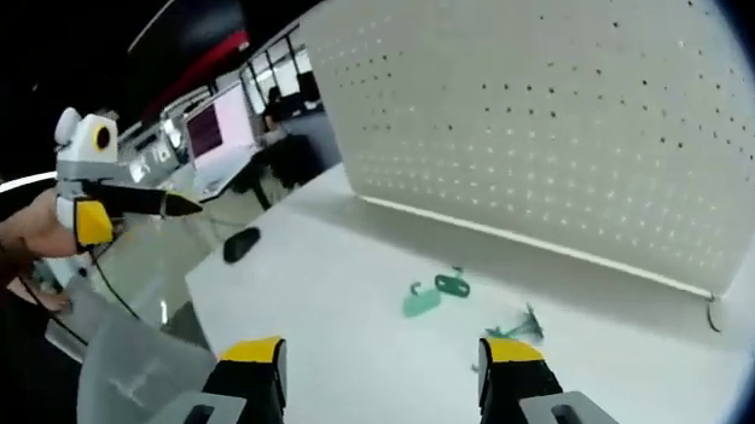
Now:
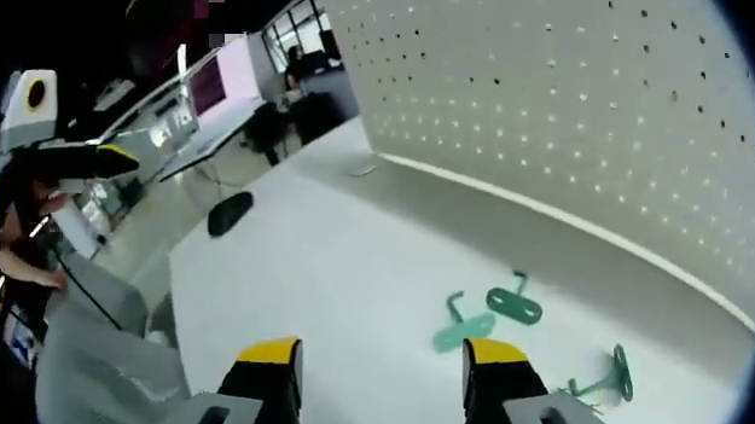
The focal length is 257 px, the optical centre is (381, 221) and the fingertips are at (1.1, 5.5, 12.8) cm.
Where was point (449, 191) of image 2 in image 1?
[417, 222]
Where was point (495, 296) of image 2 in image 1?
[440, 280]
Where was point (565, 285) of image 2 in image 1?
[496, 273]
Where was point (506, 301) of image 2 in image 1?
[447, 283]
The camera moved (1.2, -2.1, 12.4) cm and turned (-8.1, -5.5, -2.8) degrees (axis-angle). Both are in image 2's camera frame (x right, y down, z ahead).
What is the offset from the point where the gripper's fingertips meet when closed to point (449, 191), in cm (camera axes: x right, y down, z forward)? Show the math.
In image 1: (417, 222)
Lens distortion: too large to triangulate
Estimated depth ≈ 28.7 cm
Right of the camera ≈ 7.9 cm
Down from the camera ≈ -3.5 cm
From the fingertips = (right, down, depth) - fingertips = (7.9, -3.5, 28.7) - (1.1, 5.5, 12.8) = (6.8, -9.0, 15.9) cm
Would closing now pinch that exact spot? no
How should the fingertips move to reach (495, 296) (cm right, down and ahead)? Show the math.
In image 1: (440, 280)
Lens distortion: too large to triangulate
Estimated depth ≈ 16.8 cm
Right of the camera ≈ 8.3 cm
Down from the camera ≈ 5.4 cm
From the fingertips = (right, down, depth) - fingertips = (8.3, 5.4, 16.8) - (1.1, 5.5, 12.8) = (7.2, -0.1, 4.0) cm
Would closing now pinch that exact spot? no
